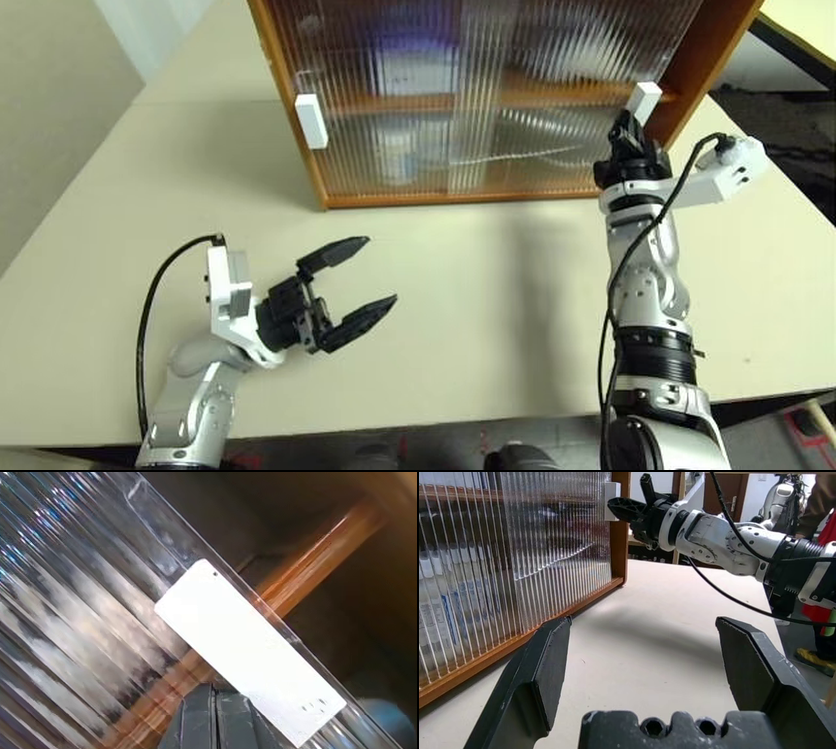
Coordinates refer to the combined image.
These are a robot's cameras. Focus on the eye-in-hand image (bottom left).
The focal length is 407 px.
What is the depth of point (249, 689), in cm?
10.3
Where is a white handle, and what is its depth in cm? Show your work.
Location: (248, 650)
Edge pixels: (225, 679), (275, 629)
Apparent size = sqrt((275 - 225)^2 + (679 - 629)^2) = 71 px
Physical size ≈ 1.8 cm
Distance = focal length * physical size / apparent size = 407 * 1.8 / 71 = 10.3 cm
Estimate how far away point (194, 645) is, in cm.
10.0
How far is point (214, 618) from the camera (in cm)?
10.0
